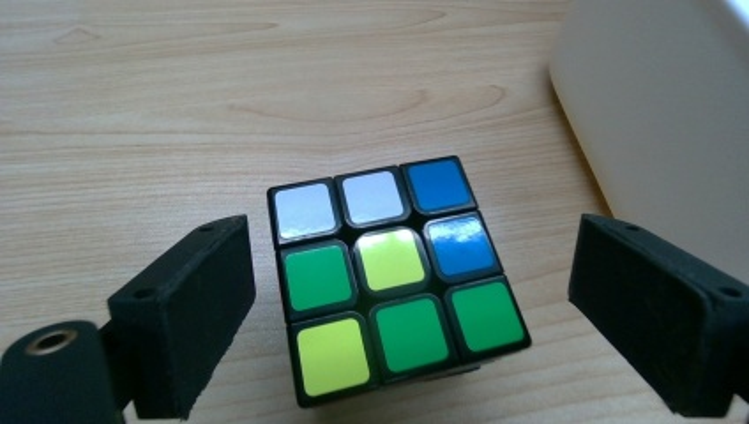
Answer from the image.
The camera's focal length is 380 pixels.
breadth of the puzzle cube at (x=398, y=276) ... 54 mm
